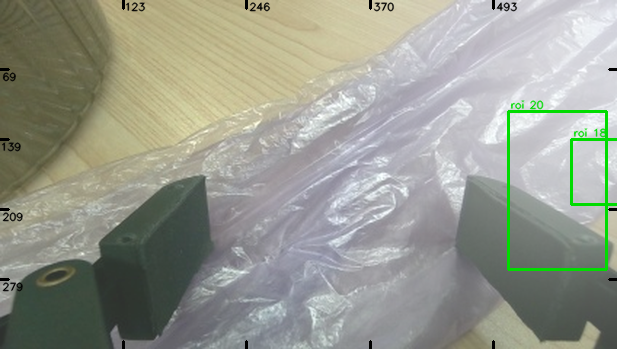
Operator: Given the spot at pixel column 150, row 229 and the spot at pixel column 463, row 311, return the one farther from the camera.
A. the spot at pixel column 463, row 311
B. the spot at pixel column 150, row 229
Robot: A.
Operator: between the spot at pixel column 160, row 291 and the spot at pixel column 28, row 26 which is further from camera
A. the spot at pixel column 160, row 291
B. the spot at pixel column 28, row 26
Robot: B.
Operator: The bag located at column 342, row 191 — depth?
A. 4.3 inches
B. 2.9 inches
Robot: A.
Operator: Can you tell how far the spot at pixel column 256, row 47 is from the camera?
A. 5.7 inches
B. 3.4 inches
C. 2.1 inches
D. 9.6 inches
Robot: A.
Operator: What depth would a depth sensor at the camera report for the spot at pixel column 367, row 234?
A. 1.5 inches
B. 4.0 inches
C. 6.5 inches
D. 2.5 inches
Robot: B.
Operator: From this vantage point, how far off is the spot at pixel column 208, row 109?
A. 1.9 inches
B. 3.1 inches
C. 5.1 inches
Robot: C.
